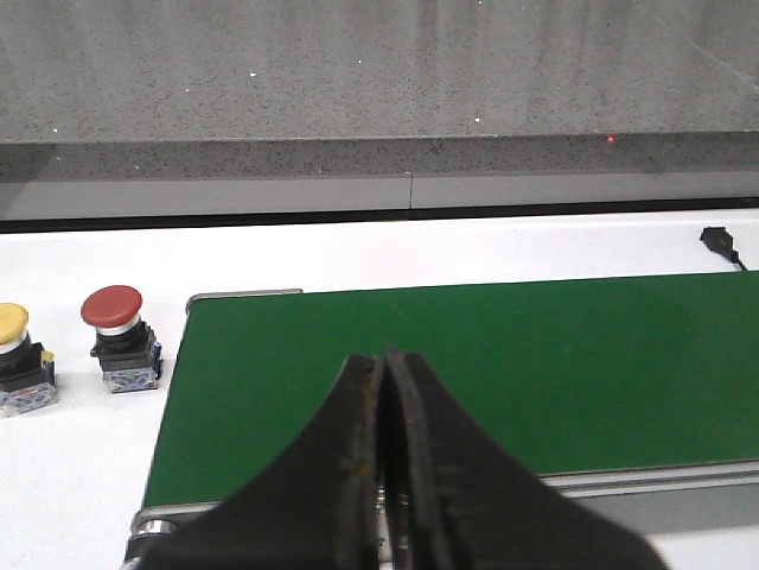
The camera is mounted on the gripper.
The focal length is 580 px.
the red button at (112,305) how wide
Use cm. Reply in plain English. The real width of the red button at (112,305) is roughly 3.7 centimeters.
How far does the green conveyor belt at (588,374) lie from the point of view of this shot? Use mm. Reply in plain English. From the lens, the green conveyor belt at (588,374) is about 350 millimeters away.
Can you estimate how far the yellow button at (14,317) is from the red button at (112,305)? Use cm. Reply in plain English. Measured point to point, the red button at (112,305) and the yellow button at (14,317) are 6.0 centimeters apart.
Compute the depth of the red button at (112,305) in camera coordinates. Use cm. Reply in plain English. Seen from the camera, the red button at (112,305) lies at a depth of 38.9 centimeters.
